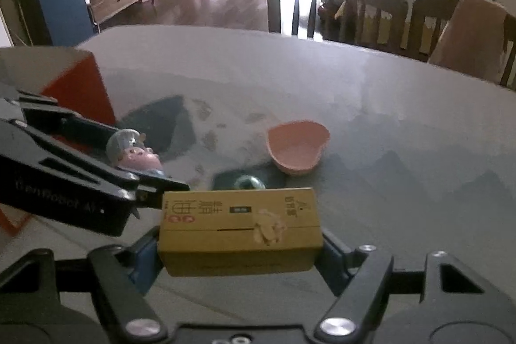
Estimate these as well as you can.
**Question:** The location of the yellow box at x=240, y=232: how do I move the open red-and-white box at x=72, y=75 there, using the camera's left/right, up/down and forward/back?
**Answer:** right: 19 cm, down: 12 cm, back: 20 cm

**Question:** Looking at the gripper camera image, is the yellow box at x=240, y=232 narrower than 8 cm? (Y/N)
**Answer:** Y

